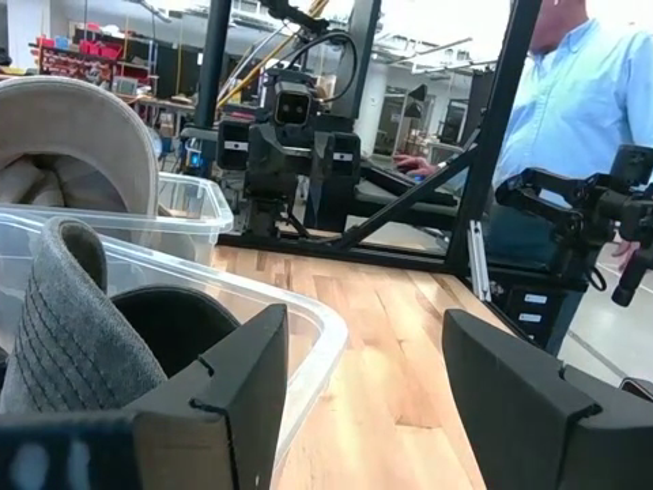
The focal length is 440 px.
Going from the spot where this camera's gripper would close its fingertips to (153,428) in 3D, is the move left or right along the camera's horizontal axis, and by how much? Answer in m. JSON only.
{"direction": "left", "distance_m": 0.027}

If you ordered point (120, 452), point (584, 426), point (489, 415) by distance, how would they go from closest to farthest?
point (120, 452)
point (584, 426)
point (489, 415)

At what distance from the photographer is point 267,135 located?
62.5 centimetres

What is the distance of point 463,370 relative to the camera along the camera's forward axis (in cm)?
9.3

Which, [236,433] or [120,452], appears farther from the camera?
[236,433]

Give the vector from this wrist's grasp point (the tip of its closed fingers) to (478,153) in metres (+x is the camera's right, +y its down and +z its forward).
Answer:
(0.225, -0.163, 0.575)

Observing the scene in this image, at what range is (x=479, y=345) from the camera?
0.085 meters

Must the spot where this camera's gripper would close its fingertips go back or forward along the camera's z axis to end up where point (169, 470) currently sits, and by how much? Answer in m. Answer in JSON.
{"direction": "back", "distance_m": 0.067}

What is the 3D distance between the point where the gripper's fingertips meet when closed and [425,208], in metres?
0.657

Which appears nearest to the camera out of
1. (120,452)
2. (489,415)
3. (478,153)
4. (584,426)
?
(120,452)

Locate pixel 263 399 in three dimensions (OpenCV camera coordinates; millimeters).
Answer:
(-11, 27, 77)

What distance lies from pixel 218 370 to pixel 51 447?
36 mm

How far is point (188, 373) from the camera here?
7.0 cm

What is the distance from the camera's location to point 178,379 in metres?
0.067

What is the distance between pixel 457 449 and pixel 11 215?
352 mm

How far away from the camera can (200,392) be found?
64mm

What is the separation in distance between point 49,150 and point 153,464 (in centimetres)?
41.3

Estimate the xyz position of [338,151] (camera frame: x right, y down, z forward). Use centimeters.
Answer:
(1.6, -12.9, 61.4)

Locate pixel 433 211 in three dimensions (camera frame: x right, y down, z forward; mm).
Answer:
(180, -56, 743)

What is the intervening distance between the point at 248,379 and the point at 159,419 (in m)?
0.029

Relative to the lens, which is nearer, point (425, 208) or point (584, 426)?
point (584, 426)

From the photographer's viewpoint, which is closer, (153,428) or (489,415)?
(153,428)

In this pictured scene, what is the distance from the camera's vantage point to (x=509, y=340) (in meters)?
0.085

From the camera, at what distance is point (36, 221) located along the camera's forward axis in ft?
0.982

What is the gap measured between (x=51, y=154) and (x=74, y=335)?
0.353 metres

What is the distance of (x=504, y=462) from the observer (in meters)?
0.077
